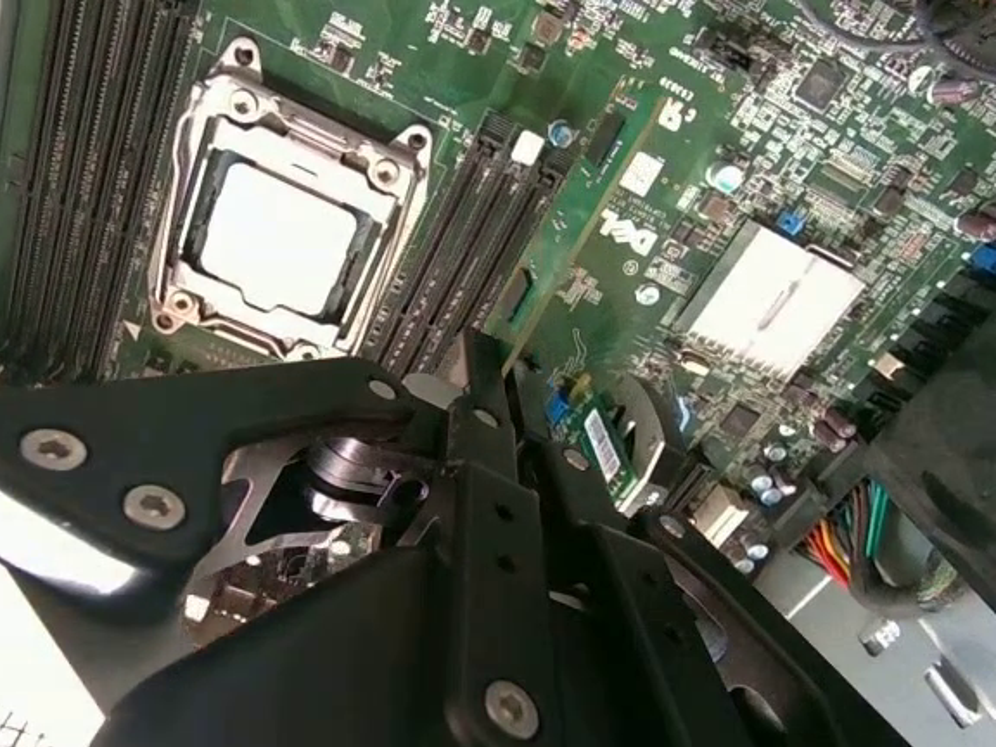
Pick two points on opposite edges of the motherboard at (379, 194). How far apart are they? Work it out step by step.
Actual size ≈ 31.7 cm
Edge pixels: (8, 116), (977, 321)
Apparent size = sqrt((977 - 8)^2 + (321 - 116)^2) = 990 px
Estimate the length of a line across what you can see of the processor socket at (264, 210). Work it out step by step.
Actual size ≈ 7.5 cm
Edge pixels: (174, 172), (395, 267)
Apparent size = sqrt((395 - 174)^2 + (267 - 172)^2) = 241 px
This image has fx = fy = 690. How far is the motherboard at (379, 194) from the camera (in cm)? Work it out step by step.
Depth = focal length * actual size / apparent size = 690 * 31.7 / 990 = 22.1 cm
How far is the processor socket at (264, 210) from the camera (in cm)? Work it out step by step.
Depth = focal length * actual size / apparent size = 690 * 7.5 / 241 = 21.5 cm
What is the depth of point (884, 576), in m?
0.232
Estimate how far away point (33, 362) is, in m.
0.245
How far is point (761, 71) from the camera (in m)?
0.202
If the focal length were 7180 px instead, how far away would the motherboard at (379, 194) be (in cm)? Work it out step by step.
Depth = focal length * actual size / apparent size = 7180 * 31.7 / 990 = 229.9 cm
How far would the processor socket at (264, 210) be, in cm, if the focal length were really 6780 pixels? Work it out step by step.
Depth = focal length * actual size / apparent size = 6780 * 7.5 / 241 = 211.0 cm
